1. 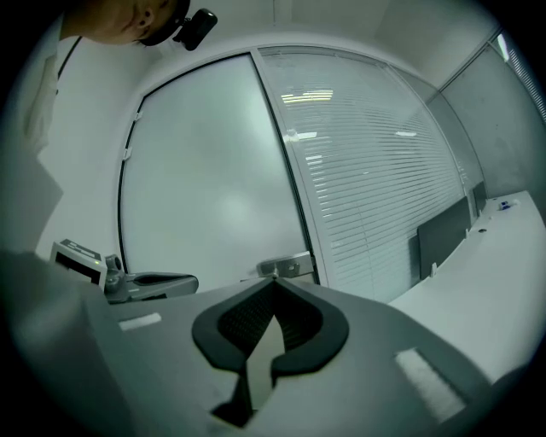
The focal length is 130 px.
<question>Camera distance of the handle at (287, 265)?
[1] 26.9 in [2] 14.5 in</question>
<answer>2</answer>
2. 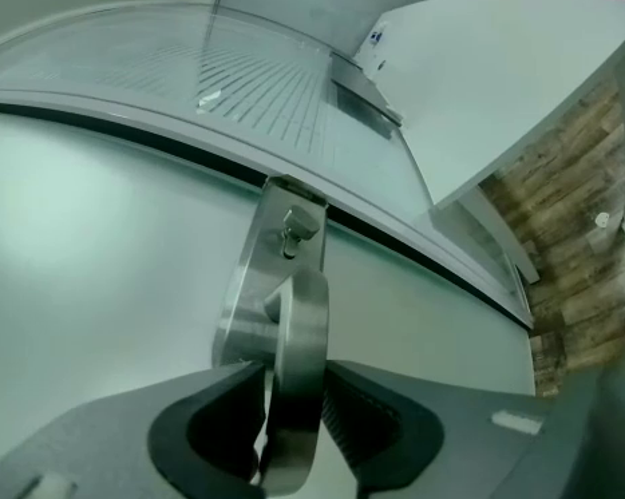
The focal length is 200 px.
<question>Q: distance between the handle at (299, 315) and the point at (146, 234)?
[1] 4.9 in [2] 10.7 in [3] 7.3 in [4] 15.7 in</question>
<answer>1</answer>
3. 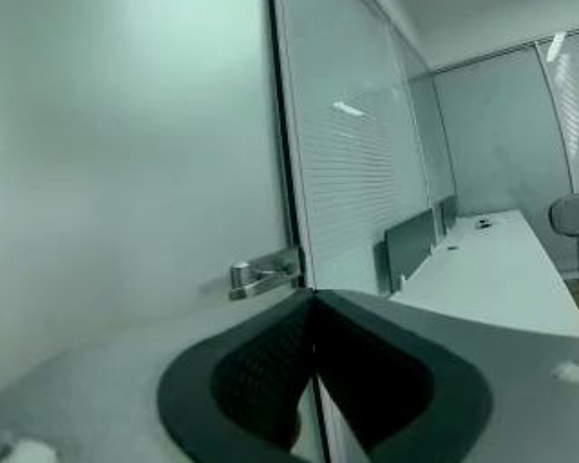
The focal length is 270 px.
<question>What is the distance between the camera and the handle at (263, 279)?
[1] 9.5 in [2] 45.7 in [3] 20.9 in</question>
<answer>3</answer>
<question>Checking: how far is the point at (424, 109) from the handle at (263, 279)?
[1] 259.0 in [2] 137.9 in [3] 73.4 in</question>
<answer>3</answer>
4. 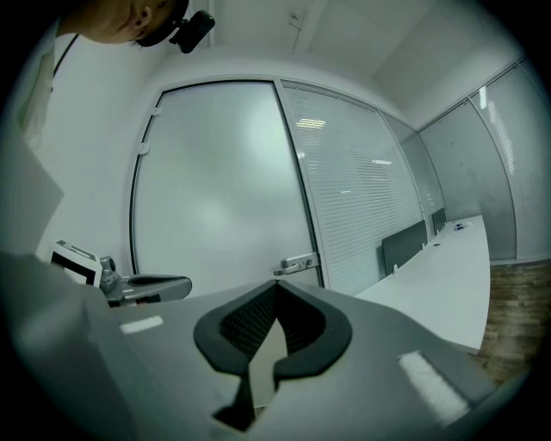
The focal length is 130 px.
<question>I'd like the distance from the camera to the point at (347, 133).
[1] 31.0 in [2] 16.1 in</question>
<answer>1</answer>
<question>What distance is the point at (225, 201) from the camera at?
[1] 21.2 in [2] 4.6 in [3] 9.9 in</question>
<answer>1</answer>
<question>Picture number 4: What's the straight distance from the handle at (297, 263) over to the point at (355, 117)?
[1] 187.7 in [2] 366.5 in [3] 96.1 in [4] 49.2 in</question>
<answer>4</answer>
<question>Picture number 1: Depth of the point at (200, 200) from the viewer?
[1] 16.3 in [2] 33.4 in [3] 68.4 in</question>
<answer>1</answer>
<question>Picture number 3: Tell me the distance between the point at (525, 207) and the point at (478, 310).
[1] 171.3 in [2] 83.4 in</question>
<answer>2</answer>
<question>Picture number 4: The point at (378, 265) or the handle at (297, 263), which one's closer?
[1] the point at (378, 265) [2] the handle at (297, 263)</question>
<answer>2</answer>
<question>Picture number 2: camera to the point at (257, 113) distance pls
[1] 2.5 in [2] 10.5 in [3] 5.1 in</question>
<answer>2</answer>
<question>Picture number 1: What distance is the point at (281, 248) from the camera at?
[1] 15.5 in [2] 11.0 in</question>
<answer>1</answer>
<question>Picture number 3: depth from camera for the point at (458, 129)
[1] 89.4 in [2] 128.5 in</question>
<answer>1</answer>
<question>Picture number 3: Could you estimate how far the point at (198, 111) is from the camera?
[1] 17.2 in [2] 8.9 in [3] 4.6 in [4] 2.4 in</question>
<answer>1</answer>
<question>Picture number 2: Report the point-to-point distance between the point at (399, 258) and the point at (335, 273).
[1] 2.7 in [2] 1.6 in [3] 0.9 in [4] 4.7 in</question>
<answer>4</answer>
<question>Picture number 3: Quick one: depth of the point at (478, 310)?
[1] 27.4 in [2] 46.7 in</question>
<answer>1</answer>
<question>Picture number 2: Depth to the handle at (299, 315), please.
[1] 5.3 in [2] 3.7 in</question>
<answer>2</answer>
